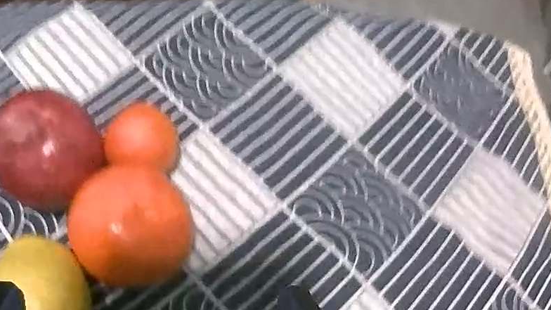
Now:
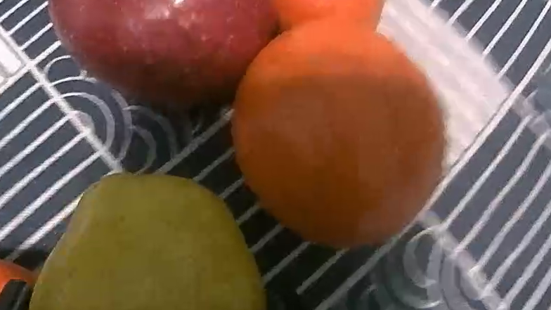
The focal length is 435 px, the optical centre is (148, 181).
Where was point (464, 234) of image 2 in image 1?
[223, 294]
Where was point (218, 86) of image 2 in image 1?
[64, 199]
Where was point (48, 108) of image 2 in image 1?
out of view
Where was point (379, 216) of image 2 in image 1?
[135, 268]
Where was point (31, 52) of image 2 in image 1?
out of view
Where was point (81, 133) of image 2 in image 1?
out of view
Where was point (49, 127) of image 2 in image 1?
out of view
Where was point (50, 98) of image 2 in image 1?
out of view
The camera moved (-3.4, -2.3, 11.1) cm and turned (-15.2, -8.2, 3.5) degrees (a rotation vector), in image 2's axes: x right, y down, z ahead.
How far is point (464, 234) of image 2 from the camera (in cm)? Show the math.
In image 1: (223, 294)
Lens distortion: too large to triangulate
Depth by eye ≈ 12.6 cm
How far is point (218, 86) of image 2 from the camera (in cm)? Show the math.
In image 1: (64, 199)
Lens distortion: small
Without the rotation = (64, 199) rotated by (15.2, 8.2, -3.5) degrees = (124, 86)
Shift in x = 124 - 218 = -94 px
Pixels from centre = 124 - 148 = -24 px
Depth = (focal length × move right - pixels from centre × move ahead) / shift = (435 × (-3.4) - (-24) × 11.1) / (-94) = (-1479 - (-266.4)) / (-94) = -1212.6 / (-94) = 12.9 cm
